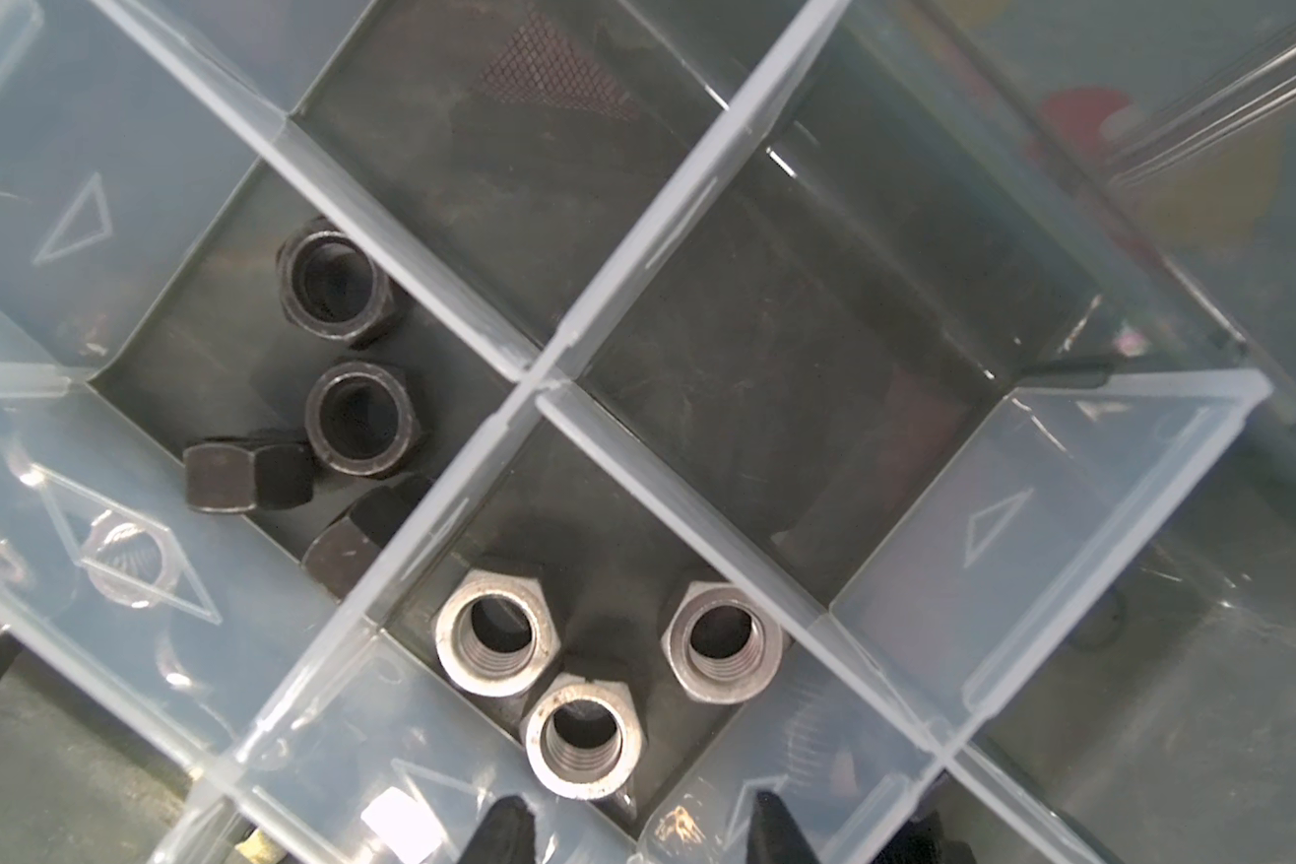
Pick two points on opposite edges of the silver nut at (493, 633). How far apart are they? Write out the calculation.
Actual size ≈ 2.5 cm
Edges: (471, 570), (515, 693)
Size in the image = √((515 − 471)² + (693 − 570)²) = 131 px
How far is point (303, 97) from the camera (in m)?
0.129
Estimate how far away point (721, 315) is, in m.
0.137
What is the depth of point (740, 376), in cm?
13.9
